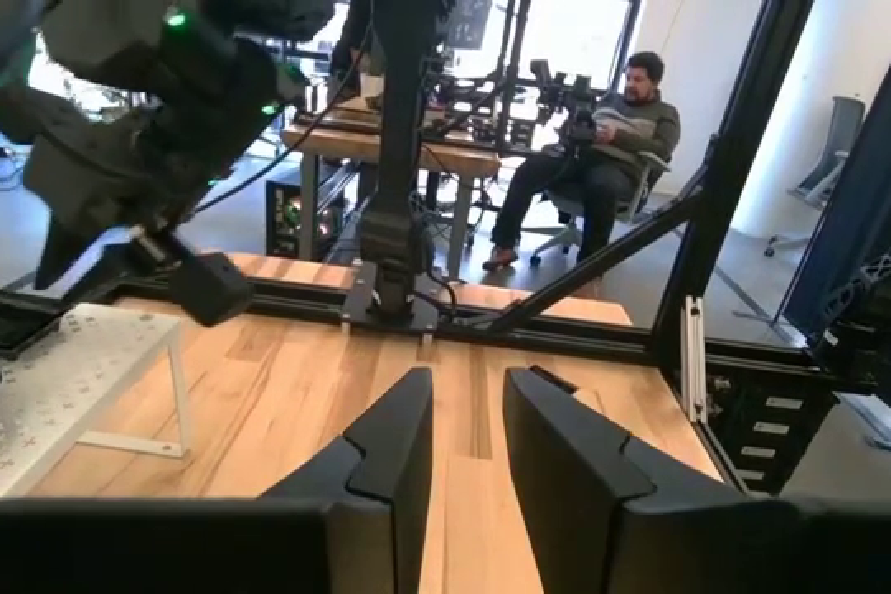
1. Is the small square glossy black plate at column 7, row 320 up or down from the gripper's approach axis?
down
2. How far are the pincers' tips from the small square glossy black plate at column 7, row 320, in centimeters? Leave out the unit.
39.7
